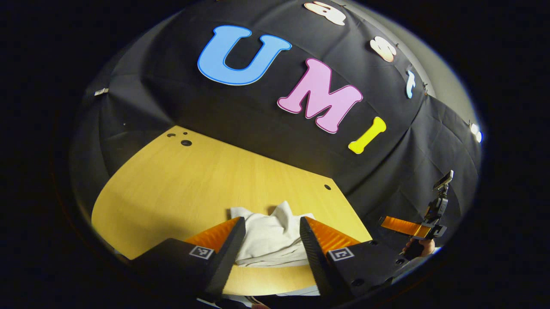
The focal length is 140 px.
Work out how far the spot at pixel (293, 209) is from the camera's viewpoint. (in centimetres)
49.8 cm
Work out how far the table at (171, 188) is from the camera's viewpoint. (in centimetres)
29.9 cm
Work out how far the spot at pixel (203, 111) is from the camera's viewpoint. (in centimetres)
48.3 cm
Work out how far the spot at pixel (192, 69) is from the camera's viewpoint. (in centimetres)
34.6 cm
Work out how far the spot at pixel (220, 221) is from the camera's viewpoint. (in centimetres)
30.6 cm
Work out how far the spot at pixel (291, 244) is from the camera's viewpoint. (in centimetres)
32.3 cm
